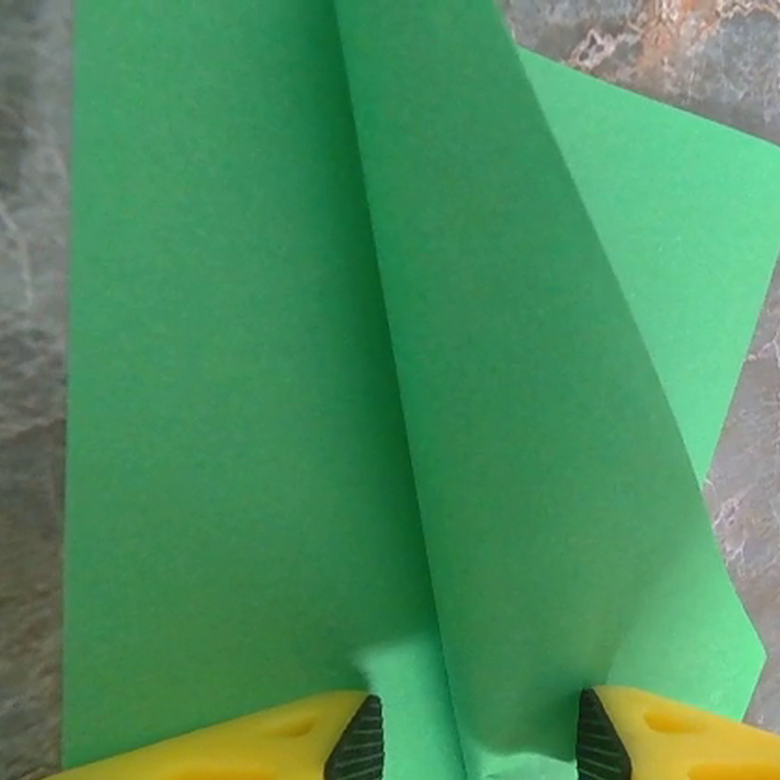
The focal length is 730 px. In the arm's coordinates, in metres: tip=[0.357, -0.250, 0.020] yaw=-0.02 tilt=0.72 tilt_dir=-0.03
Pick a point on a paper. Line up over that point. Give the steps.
Paper: pixel (319, 503)
Spot straight below the gripper: (475, 719)
Error right in the image ≈ -0.014 m
Error up in the image ≈ 0.034 m
Image right, in the arm's axes = (cos(yaw), sin(yaw)) = (cos(-0.02), sin(-0.02)) = (1.000, -0.020)
Image up, in the arm's axes = (-sin(yaw), cos(yaw)) = (0.020, 1.000)
Move = error right * image right + error up * image up = -0.014 * (1.000, -0.020) + 0.034 * (0.020, 1.000) = (-0.013, 0.034) m
New position = tip + move = (0.357, -0.250) + (-0.013, 0.034) = (0.344, -0.216) m
Length of the move = sqrt((-0.013)^2 + 0.034^2) = 0.036 m
Lined up before the move (within 0.02 m)? 0.036 >= 0.02, so no
